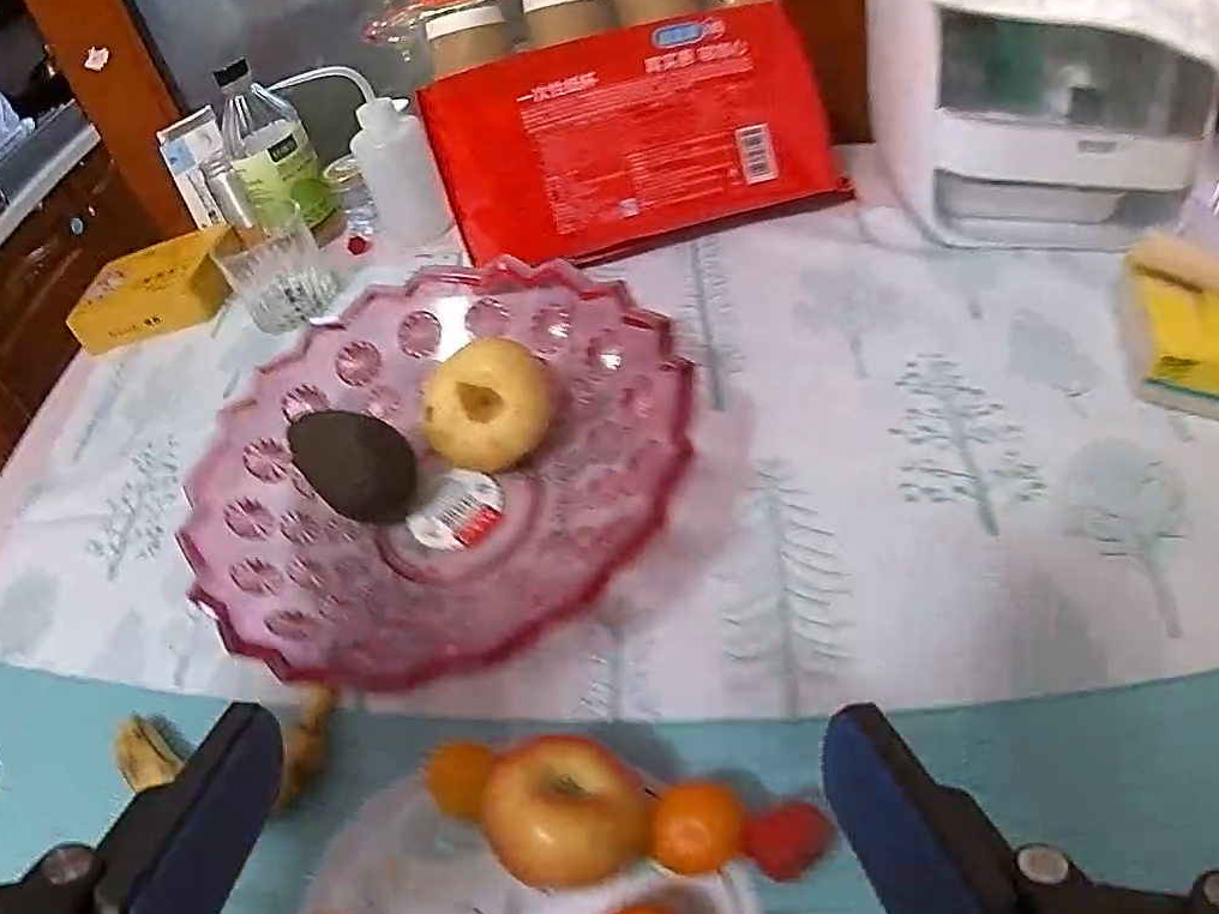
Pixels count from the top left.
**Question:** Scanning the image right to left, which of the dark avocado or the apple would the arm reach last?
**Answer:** The dark avocado

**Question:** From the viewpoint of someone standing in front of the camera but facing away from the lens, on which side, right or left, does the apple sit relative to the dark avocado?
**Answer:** Right

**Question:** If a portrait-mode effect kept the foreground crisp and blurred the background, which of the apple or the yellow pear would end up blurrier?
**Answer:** The yellow pear

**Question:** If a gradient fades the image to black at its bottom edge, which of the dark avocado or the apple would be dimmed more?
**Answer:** The apple

